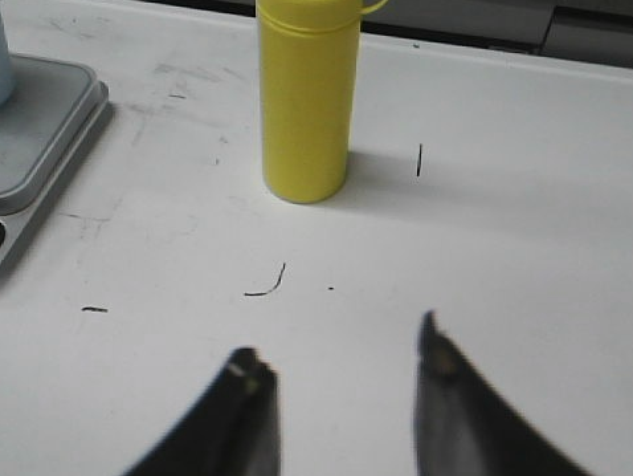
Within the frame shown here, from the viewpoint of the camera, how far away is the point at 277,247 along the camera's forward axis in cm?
44.9

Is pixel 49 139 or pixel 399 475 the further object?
pixel 49 139

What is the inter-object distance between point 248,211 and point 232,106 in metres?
0.119

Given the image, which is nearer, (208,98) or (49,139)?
(49,139)

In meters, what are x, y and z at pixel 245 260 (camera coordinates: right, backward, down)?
(-0.048, -0.440, 0.015)

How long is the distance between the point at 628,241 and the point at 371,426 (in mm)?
237

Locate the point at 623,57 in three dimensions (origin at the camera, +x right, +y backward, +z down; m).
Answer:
(0.287, -0.602, -0.168)

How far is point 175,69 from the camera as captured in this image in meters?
0.572

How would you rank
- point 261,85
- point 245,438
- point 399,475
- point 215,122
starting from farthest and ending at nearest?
point 215,122 > point 261,85 > point 399,475 > point 245,438

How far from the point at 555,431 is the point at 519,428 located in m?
0.318

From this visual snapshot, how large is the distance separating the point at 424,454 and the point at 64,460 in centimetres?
29.7

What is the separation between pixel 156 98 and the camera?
1.788 ft

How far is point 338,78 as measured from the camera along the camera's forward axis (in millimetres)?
394

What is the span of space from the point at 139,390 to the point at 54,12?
0.410m

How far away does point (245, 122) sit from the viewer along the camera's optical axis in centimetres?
53.1

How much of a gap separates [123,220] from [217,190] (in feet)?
0.227

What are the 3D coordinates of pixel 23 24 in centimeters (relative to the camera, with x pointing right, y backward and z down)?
(-27.0, -60.5, -19.7)

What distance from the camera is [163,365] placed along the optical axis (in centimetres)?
38.8

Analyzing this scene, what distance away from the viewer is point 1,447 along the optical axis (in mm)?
354

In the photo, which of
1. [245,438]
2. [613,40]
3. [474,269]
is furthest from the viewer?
[613,40]

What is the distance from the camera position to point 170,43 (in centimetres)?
59.7

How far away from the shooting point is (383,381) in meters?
0.386
